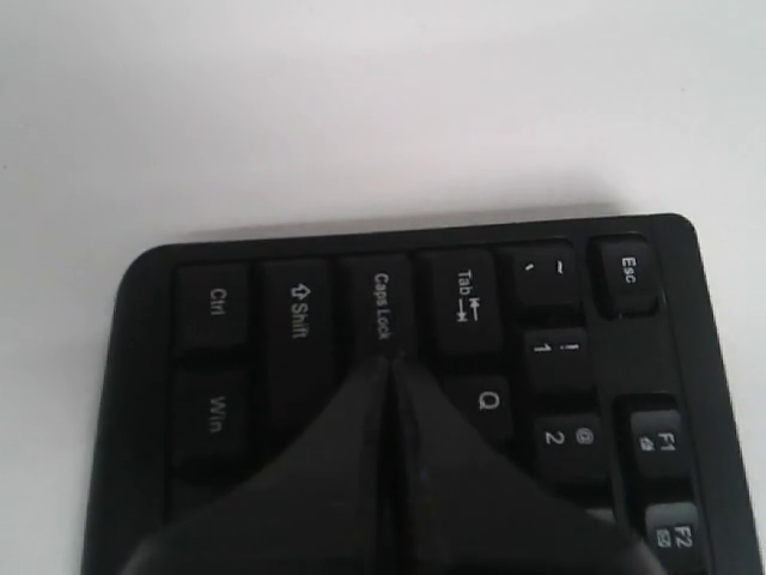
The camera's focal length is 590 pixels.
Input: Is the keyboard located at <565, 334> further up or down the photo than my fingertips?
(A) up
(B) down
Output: A
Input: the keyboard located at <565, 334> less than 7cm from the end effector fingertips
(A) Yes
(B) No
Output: A
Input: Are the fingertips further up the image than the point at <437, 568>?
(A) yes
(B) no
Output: A
